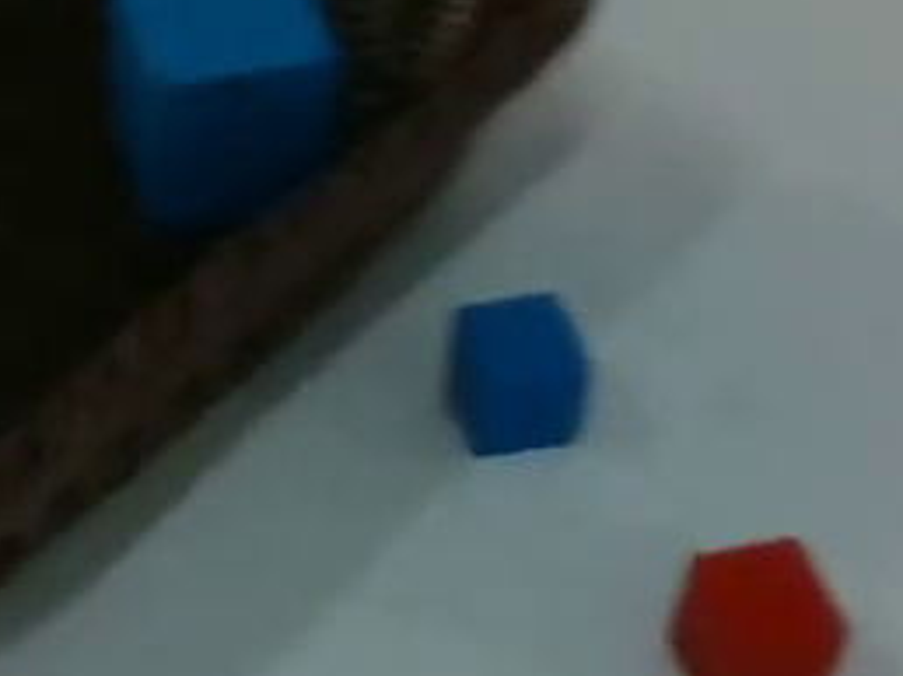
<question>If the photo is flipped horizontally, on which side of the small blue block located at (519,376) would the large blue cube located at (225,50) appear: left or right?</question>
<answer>right</answer>
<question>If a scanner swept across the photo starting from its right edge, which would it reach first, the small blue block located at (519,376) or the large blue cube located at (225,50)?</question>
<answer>the small blue block</answer>
